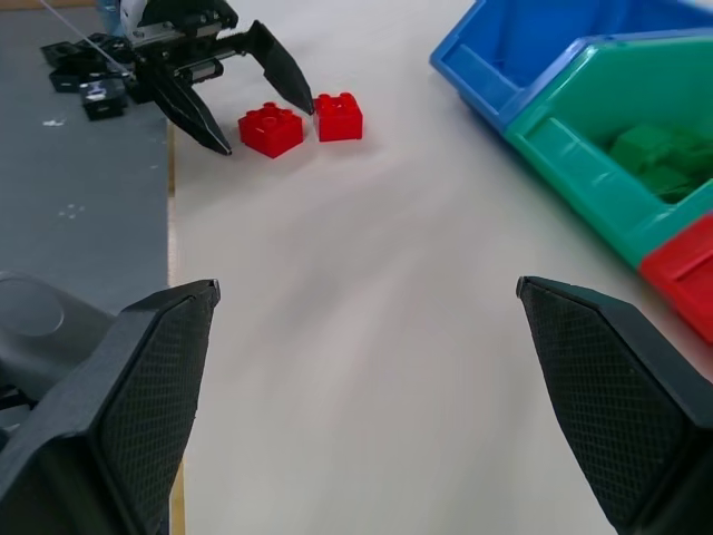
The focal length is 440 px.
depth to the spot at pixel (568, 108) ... 26.1 cm
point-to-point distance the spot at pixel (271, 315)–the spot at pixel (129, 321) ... 13.3 cm
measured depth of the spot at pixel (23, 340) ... 33.7 cm
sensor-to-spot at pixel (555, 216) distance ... 25.3 cm
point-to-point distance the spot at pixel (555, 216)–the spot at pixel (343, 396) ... 16.6 cm
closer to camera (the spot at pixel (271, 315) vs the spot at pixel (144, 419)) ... the spot at pixel (144, 419)
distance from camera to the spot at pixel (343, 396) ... 17.5 cm
